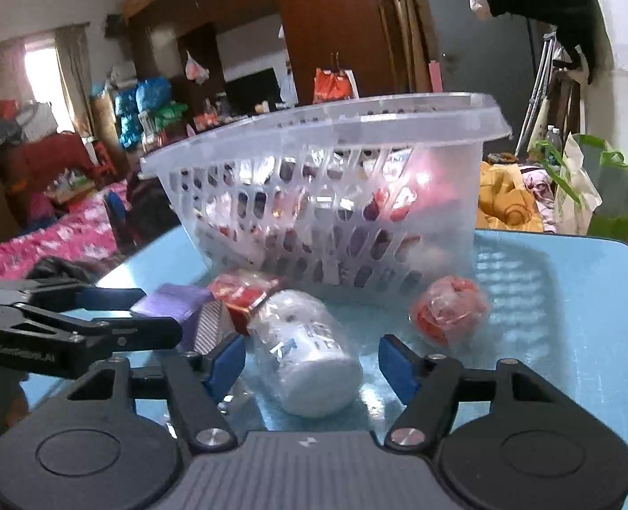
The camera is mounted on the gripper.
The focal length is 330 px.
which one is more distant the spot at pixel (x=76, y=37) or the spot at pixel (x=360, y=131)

spot at pixel (x=76, y=37)

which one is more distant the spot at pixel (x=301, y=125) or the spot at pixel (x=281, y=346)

spot at pixel (x=301, y=125)

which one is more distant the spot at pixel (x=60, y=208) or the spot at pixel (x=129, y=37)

spot at pixel (x=129, y=37)

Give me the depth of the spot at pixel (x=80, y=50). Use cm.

250

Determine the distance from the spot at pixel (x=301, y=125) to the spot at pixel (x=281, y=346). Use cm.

11

